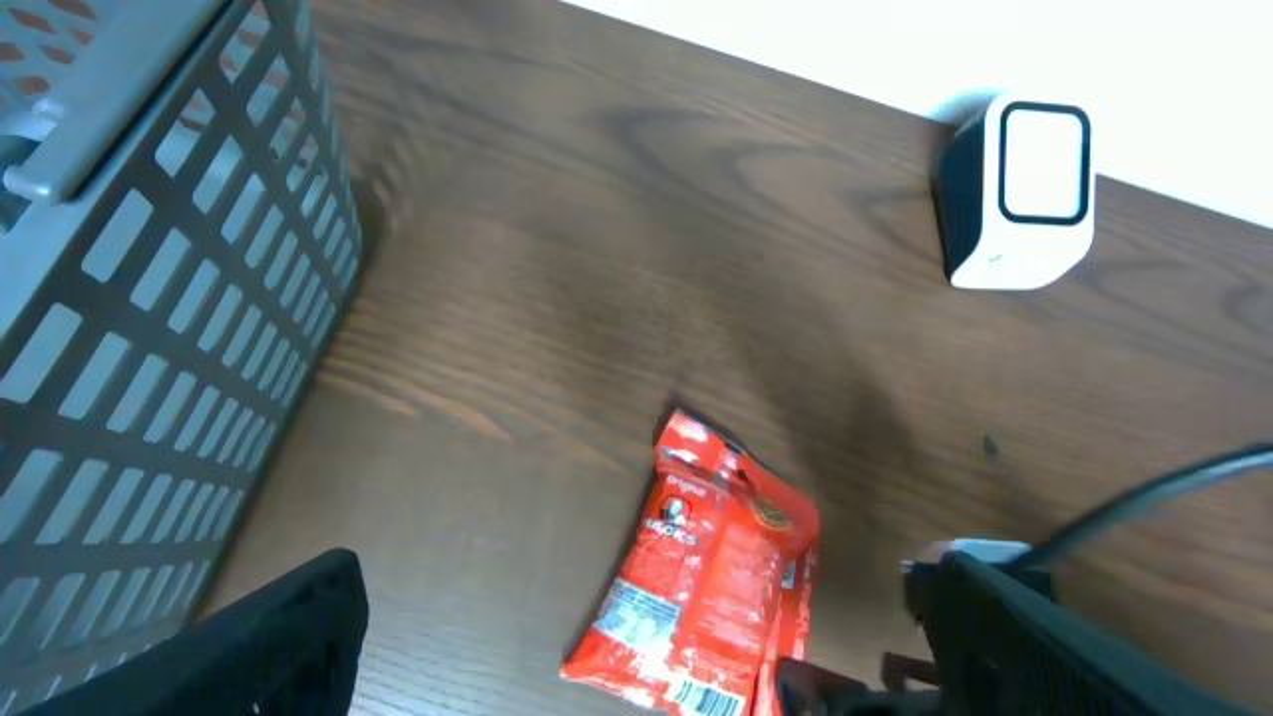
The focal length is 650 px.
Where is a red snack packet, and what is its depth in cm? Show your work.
Pixel: (697, 627)
Edges: (631, 548), (806, 621)
Size in the image = √((806 - 631)² + (621 - 548)²) = 190 px
Actual size ≈ 11.6 cm
Depth = focal length · actual size / size in the image = 650 · 11.6 / 190 = 39.7 cm
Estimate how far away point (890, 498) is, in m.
0.441
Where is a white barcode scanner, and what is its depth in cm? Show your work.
Pixel: (1015, 181)
Edges: (1013, 98), (1013, 289)
Size in the image = 289 - 98 = 191 px
Actual size ≈ 13.9 cm
Depth = focal length · actual size / size in the image = 650 · 13.9 / 191 = 47.3 cm
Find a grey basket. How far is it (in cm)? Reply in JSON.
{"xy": [183, 239], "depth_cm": 20.8}
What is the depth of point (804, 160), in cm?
51.4
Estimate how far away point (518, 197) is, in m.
0.464
